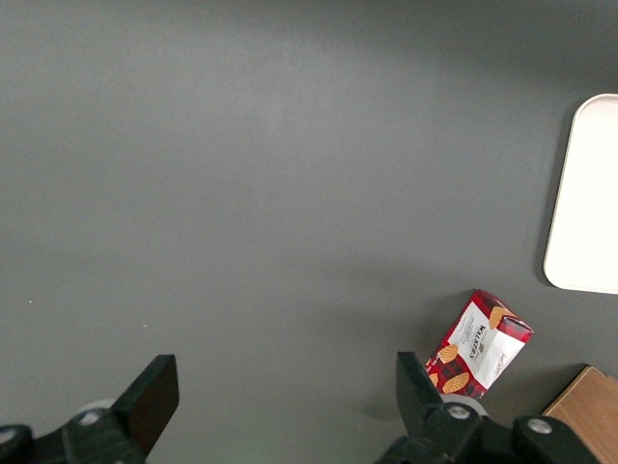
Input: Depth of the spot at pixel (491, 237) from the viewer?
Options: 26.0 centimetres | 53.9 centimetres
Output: 53.9 centimetres
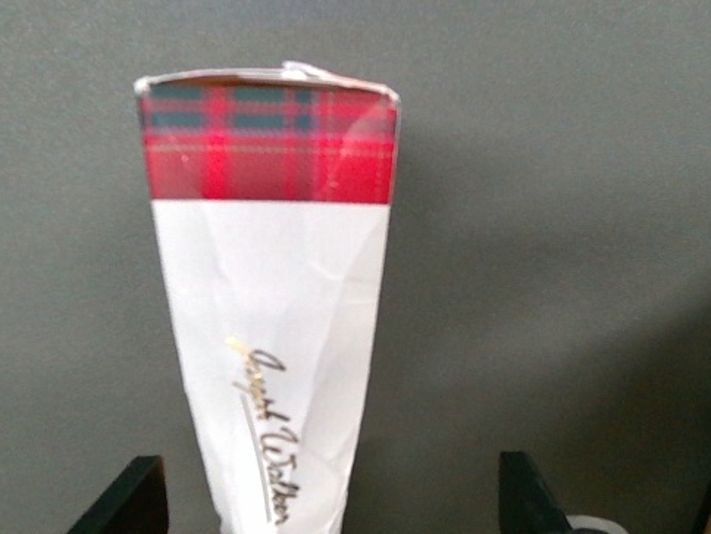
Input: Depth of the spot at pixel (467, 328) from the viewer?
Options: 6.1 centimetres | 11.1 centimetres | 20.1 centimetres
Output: 20.1 centimetres
